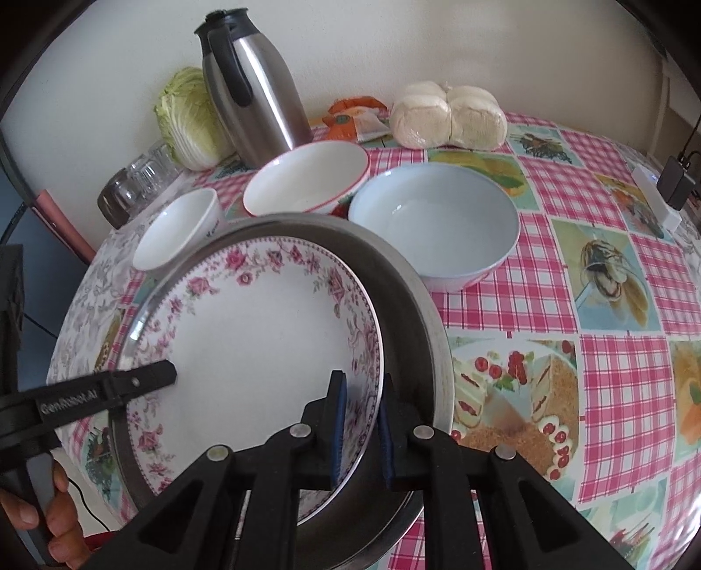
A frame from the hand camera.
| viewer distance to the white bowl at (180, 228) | 27.0 centimeters |
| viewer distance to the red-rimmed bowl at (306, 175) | 25.0 centimeters |
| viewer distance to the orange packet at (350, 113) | 30.3 centimeters |
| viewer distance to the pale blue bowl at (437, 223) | 19.1 centimeters |
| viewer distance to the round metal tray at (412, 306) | 13.0 centimeters |
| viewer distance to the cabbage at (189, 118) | 29.6 centimeters |
